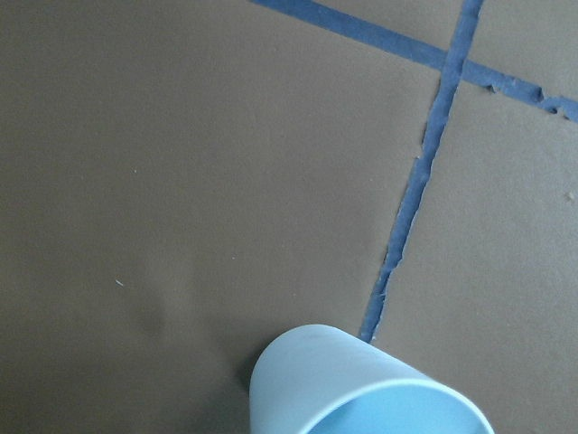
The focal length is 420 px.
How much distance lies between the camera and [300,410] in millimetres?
139

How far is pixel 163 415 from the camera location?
0.197 metres

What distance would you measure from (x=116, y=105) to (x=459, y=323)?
0.636 feet

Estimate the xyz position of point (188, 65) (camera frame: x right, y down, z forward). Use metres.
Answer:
(-0.045, -0.069, 0.188)

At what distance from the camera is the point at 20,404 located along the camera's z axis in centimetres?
19.0

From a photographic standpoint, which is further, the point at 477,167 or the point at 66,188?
the point at 477,167

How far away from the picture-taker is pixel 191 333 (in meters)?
0.196

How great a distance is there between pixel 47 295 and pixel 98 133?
0.076 meters

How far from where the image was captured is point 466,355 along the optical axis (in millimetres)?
213

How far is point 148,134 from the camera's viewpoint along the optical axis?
7.42 inches

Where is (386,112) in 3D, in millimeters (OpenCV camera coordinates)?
(46, -51, 200)

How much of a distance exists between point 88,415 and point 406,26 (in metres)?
0.234

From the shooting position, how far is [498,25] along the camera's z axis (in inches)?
8.00

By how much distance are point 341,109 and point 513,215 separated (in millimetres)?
102

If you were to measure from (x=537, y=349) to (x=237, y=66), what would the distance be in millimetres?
207

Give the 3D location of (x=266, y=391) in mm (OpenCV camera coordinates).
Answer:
(-9, 68, 166)

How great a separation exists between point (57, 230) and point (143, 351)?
2.64 inches

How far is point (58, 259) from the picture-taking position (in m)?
0.188

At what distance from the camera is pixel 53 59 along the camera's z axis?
0.182 metres

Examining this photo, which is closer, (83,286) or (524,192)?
(83,286)
